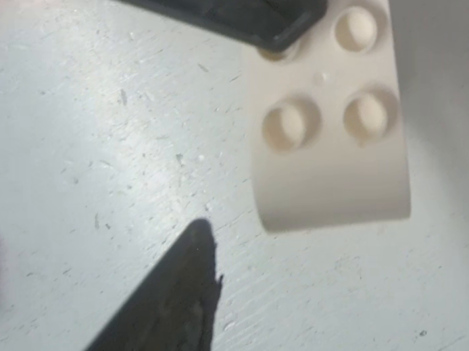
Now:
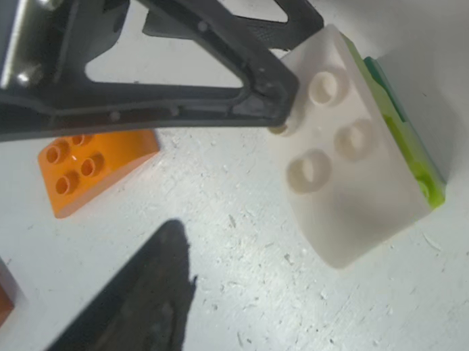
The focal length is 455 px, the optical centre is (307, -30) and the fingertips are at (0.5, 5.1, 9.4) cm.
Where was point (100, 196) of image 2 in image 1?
out of view
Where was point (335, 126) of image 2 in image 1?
[349, 86]
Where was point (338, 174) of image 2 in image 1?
[328, 142]
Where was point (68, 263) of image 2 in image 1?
out of view
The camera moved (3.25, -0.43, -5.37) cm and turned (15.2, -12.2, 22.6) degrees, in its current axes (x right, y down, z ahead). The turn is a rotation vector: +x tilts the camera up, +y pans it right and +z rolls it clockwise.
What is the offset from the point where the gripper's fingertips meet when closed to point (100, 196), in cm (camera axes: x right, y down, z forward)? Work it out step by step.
Same point in image 1: out of view, so can't triangulate
Estimated depth ~ 23.8 cm
Right of the camera ~ -10.9 cm
Down from the camera ~ 11.0 cm
Offset = (right, down, depth) - fingertips = (-10.9, 11.0, 23.8) - (0.5, 5.1, 9.4) = (-11.4, 5.9, 14.4) cm
Between the fingers? no
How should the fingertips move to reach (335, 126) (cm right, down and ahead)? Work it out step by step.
Same point in image 1: (349, 86)
Lens distortion: small
Without the rotation = (349, 86) rotated by (-15.2, 12.2, -22.6) degrees = (534, 184)
Shift in x = 534 - 335 = 199 px
Pixels from centre = 534 - 307 = 227 px
Depth = (focal length * move right - pixels from centre * move ahead) / shift = (455 * 3.25 - 227 * (-5.37)) / 199 = (1478.75 - (-1218.99)) / 199 = 2697.74 / 199 = 13.6 cm
Right of the camera ~ 0.8 cm
Down from the camera ~ 4.3 cm
Offset = (right, down, depth) - fingertips = (0.8, 4.3, 13.6) - (0.5, 5.1, 9.4) = (0.3, -0.8, 4.2) cm
Between the fingers? no
